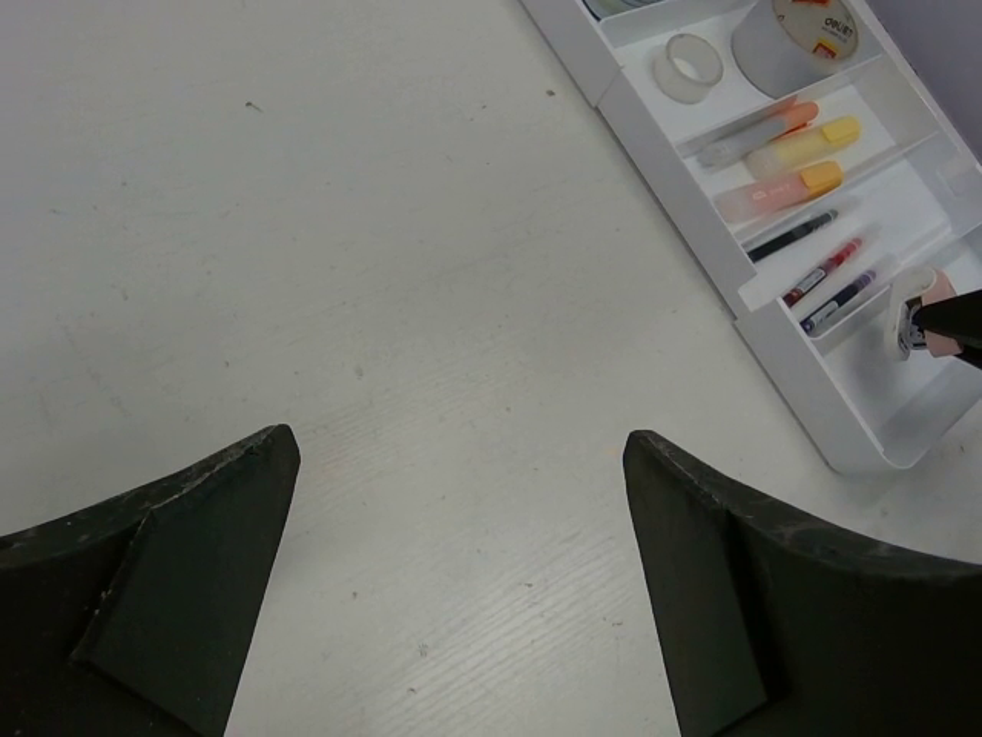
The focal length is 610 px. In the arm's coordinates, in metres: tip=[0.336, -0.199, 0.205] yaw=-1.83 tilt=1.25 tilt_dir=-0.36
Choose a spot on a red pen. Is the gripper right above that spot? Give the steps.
Red pen: pixel (847, 252)
Where the gripper would land: (367, 520)
Offset right in the image ≈ 0.345 m
Offset up in the image ≈ 0.208 m
Image right, in the arm's axes = (cos(yaw), sin(yaw)) = (cos(-1.83), sin(-1.83)) = (-0.256, -0.967)
Image up, in the arm's axes = (-sin(yaw), cos(yaw)) = (0.967, -0.256)
Move = offset right * image right + offset up * image up = 0.345 * (-0.256, -0.967) + 0.208 * (0.967, -0.256) = (0.113, -0.387) m
Target = tip + move = (0.336, -0.199) + (0.113, -0.387) = (0.449, -0.586) m
Distance to move = sqrt(0.113^2 + (-0.387)^2) = 0.403 m
Lined up (within 0.02 m)? 0.403 >= 0.02, so no
